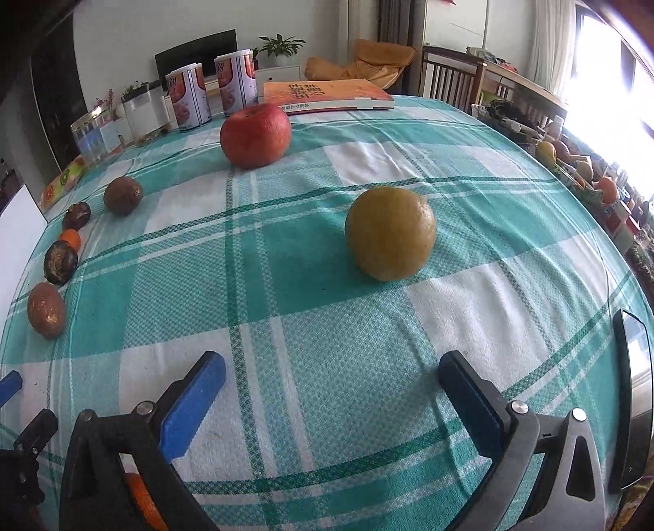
Input: If the camera focused exactly on the yellow-green fruit at (389, 224), would the red apple be blurred because it lies in front of the focus or behind the focus?
Output: Behind the focus
Input: First claim: the yellow-green fruit at (389, 224) is nearer the camera than the red apple. Second claim: the red apple is nearer the camera than the yellow-green fruit at (389, 224). Which is false, the first claim or the second claim?
Output: The second claim
Input: As a shutter curtain closes across the frame starting from the right, which is hidden last, the yellow-green fruit at (389, 224) or the red apple?
Output: The red apple
Input: If I put my fingers on the left side of the red apple, from the camera's view, are they between the red apple and the yellow-green fruit at (389, 224)?
Output: No
